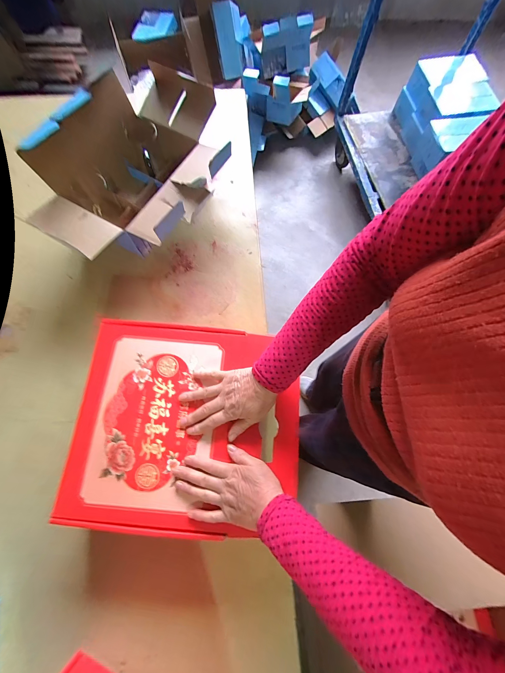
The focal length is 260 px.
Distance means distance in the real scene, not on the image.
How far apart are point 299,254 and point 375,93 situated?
170.2 centimetres

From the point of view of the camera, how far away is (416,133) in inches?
50.96

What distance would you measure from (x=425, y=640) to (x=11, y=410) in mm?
722

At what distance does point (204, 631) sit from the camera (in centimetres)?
45.2

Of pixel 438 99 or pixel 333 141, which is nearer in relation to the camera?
pixel 438 99

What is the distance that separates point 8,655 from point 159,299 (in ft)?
2.204

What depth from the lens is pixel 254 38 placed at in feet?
5.062

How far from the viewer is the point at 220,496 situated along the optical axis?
39.8 centimetres

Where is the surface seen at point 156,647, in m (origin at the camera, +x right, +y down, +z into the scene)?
(-0.161, 0.524, 0.445)

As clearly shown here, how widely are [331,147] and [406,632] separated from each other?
2.081 metres

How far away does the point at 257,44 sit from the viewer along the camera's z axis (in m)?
1.530

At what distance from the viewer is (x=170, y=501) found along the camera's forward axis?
41.5 centimetres

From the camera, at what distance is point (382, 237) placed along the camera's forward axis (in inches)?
11.53

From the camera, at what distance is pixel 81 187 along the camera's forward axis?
619 mm

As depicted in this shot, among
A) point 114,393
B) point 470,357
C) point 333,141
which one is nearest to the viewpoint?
point 470,357

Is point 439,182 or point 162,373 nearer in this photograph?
point 439,182

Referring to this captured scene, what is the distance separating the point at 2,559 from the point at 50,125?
2.672 ft

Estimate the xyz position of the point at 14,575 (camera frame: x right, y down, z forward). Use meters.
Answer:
(-0.421, 0.422, 0.466)

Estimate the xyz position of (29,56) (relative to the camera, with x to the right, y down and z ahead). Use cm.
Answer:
(-129.9, -162.9, 153.6)

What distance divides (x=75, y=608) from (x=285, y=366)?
544 mm

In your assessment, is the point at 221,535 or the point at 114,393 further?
the point at 114,393

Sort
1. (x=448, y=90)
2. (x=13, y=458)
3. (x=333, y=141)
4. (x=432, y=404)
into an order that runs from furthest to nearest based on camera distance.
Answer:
(x=333, y=141) > (x=448, y=90) > (x=13, y=458) > (x=432, y=404)

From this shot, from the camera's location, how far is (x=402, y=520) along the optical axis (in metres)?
0.619
